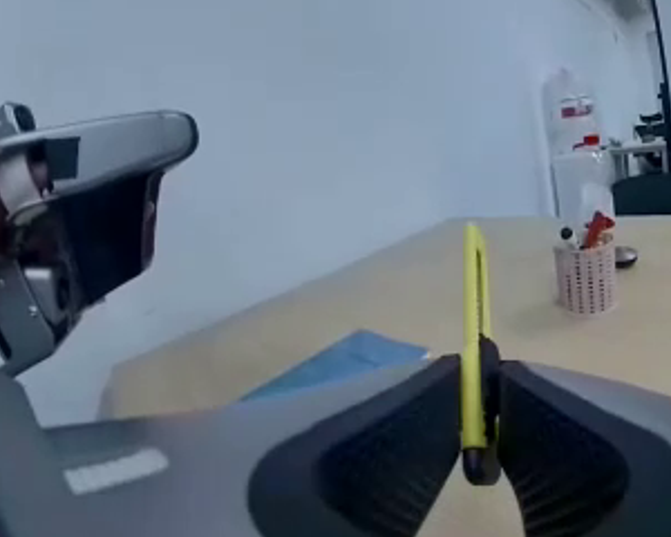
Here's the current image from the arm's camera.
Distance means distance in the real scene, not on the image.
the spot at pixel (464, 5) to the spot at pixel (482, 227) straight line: 93.2 centimetres
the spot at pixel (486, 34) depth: 111.2 centimetres
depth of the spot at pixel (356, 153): 88.4 centimetres
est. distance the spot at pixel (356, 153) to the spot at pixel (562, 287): 65.7 centimetres
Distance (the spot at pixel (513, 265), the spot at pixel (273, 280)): 51.7 centimetres
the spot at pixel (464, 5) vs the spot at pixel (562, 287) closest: the spot at pixel (562, 287)
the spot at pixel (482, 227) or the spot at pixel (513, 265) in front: the spot at pixel (513, 265)
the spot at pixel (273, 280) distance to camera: 80.6 centimetres
